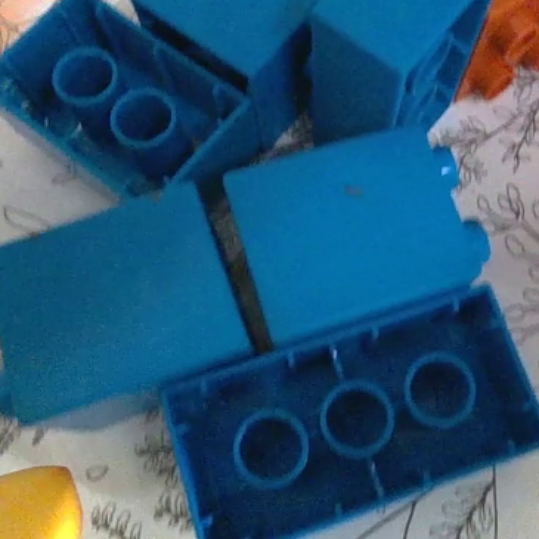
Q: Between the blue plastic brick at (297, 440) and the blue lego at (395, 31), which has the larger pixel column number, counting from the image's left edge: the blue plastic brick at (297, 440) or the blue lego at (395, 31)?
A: the blue lego
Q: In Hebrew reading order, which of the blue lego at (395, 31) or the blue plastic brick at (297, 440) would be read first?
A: the blue lego
